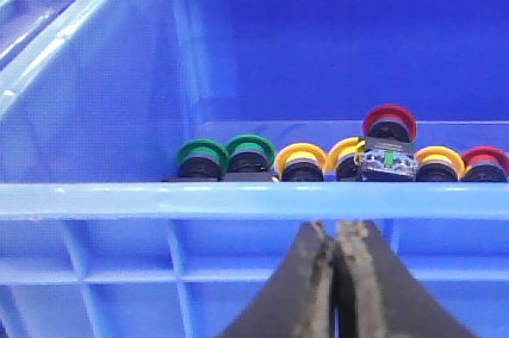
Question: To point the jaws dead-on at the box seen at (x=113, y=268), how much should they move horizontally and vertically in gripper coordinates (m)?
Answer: 0.065 m to the left, 0.030 m down.

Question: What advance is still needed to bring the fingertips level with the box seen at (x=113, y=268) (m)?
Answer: 0.057 m.

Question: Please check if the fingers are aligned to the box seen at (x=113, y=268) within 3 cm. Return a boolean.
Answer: False

